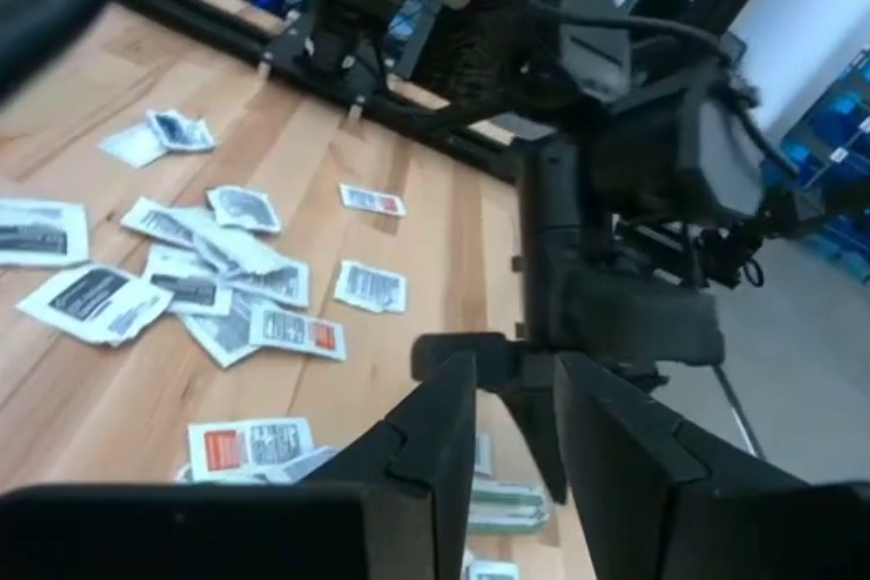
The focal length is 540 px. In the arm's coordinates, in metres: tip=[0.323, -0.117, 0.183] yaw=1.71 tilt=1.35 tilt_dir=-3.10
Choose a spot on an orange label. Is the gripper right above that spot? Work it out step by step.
Orange label: at (220, 439)
Going straight down, the gripper lands: below the picture
Gap right in the picture ≈ -0.066 m
Gap up in the picture ≈ 0.101 m
Picture right, in the arm's axes = (cos(yaw), sin(yaw)) = (cos(1.71), sin(1.71)) = (-0.139, 0.990)
Picture up, in the arm's axes = (-sin(yaw), cos(yaw)) = (-0.990, -0.139)
Move = gap right × picture right + gap up × picture up = -0.066 × (-0.139, 0.990) + 0.101 × (-0.990, -0.139) = (-0.091, -0.079) m
Target = tip + move = (0.323, -0.117) + (-0.091, -0.079) = (0.232, -0.196) m
Distance to move = √((-0.091)² + (-0.079)²) = 0.121 m
Lined up (within 0.02 m)? 0.121 ≥ 0.02, so no
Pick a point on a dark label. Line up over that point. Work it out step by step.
Dark label: at (84, 299)
Going straight down, the gripper lands: below the picture
Gap right in the picture ≈ -0.163 m
Gap up in the picture ≈ 0.157 m
Picture right, in the arm's axes = (cos(yaw), sin(yaw)) = (cos(1.71), sin(1.71)) = (-0.139, 0.990)
Picture up, in the arm's axes = (-sin(yaw), cos(yaw)) = (-0.990, -0.139)
Move = gap right × picture right + gap up × picture up = -0.163 × (-0.139, 0.990) + 0.157 × (-0.990, -0.139) = (-0.133, -0.183) m
Target = tip + move = (0.323, -0.117) + (-0.133, -0.183) = (0.190, -0.300) m
Distance to move = √((-0.133)² + (-0.183)²) = 0.226 m
Already lined up (within 0.02 m)? 0.226 ≥ 0.02, so no
